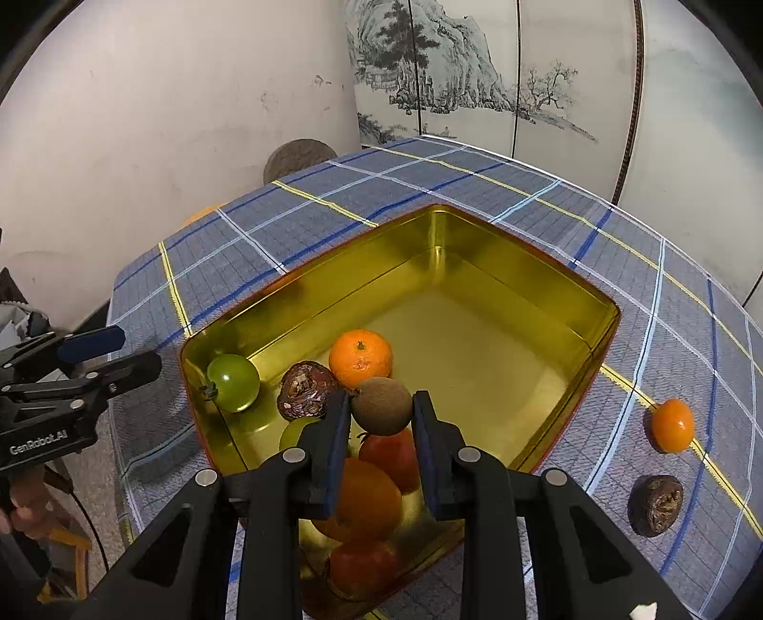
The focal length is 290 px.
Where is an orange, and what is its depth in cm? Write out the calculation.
Pixel: (358, 356)
Endpoints: (330, 368), (389, 345)
Size in the image = √((389 - 330)² + (368 - 345)²) = 63 px
Real size ≈ 3.7 cm
Distance = focal length · real size / size in the image = 290 · 3.7 / 63 = 17.0 cm
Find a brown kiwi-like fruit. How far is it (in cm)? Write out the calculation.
Pixel: (382, 403)
Endpoints: (351, 406), (412, 406)
Size in the image = 412 - 351 = 61 px
Real size ≈ 2.3 cm
Distance = focal length · real size / size in the image = 290 · 2.3 / 61 = 10.9 cm
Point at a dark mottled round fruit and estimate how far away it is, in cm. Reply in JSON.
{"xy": [308, 384], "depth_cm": 15.5}
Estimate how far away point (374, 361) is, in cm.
16.4
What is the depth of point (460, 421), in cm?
16.1
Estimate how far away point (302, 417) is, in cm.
14.2
